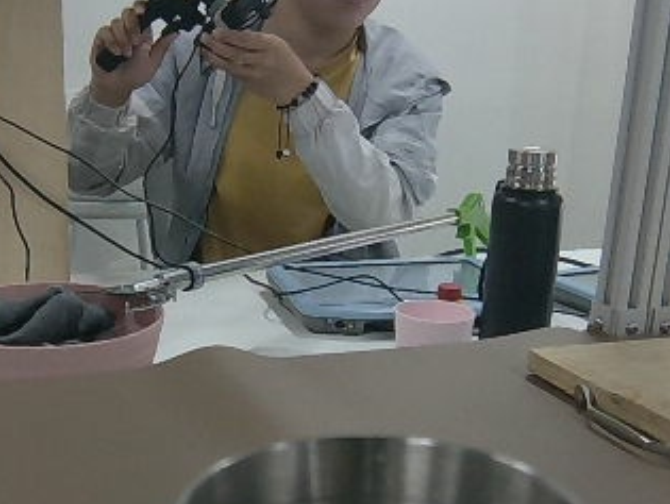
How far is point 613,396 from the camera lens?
62.3 centimetres

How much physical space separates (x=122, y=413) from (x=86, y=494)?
0.107 meters

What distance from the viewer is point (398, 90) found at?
1.566m

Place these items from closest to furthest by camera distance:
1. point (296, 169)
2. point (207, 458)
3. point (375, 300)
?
point (207, 458), point (375, 300), point (296, 169)

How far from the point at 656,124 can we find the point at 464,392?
25.8 centimetres

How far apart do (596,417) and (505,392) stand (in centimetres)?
7.0

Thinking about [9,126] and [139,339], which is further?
[9,126]

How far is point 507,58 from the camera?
2.959 meters

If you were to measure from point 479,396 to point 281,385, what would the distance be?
0.130m

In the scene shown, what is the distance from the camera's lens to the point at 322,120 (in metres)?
1.361

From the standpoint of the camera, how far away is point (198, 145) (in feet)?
5.288

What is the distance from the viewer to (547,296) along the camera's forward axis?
1.004 meters

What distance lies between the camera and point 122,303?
2.828 ft

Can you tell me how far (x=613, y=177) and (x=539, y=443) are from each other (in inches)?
10.79

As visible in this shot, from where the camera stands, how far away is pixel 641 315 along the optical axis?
30.82 inches

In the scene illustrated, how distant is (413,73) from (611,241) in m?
0.862

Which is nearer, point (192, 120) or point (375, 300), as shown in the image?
point (375, 300)

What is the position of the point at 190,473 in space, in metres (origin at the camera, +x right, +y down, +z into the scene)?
(-0.076, 0.117, 0.513)

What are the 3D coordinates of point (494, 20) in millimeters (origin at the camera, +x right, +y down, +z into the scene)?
(454, -660, 2915)

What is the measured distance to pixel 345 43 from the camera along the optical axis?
1.561m

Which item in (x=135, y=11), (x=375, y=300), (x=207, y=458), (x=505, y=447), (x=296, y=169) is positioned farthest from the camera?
(x=296, y=169)

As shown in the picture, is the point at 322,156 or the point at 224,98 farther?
the point at 224,98

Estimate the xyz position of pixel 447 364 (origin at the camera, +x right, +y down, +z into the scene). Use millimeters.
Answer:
(81, 81, 709)
